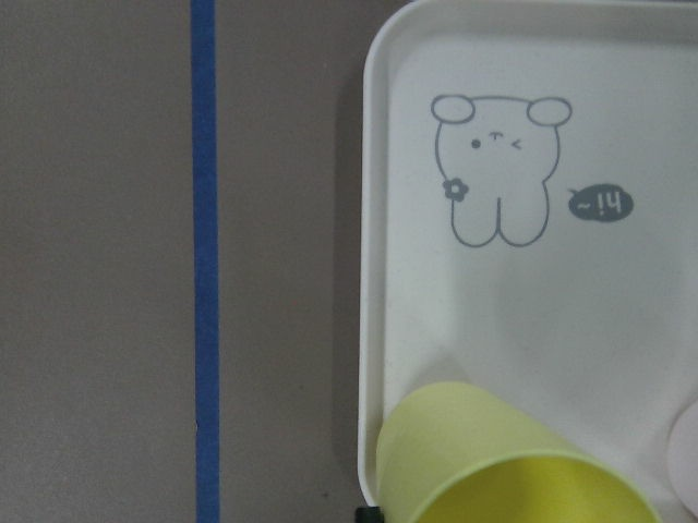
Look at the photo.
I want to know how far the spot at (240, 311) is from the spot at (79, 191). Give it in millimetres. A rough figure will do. They're about 83 mm apart.
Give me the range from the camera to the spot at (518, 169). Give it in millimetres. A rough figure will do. I'd estimate 216 mm.
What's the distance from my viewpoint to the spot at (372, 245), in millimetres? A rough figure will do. Its depth is about 212 mm.
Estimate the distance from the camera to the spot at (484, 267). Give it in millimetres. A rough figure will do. The depth is 217 mm.
